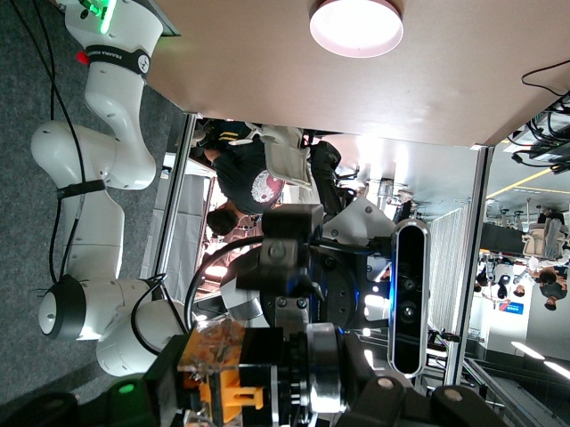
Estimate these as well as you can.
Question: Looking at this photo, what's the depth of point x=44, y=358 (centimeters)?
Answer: 101.5

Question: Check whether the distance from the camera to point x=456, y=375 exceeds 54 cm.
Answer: yes

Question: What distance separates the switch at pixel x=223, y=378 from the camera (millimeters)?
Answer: 123

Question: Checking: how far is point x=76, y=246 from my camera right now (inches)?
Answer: 23.6

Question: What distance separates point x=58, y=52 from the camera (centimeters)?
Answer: 88.7

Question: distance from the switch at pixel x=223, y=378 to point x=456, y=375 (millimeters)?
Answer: 1300

